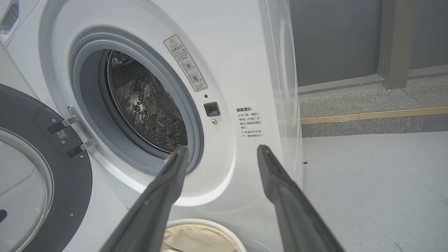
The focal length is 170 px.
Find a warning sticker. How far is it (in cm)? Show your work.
Location: (173, 43)
Edges: (169, 38), (203, 89)
Span in pixels = √((203 − 169)² + (89 − 38)²) = 61 px
Real span ≈ 8.4 cm
Distance = focal length × real span ÷ span in pixels = 170 × 8.4 ÷ 61 = 23.4 cm
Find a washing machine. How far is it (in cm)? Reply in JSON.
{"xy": [162, 74], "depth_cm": 27.3}
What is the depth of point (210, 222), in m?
0.410
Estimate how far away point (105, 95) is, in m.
0.459
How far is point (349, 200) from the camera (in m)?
0.578
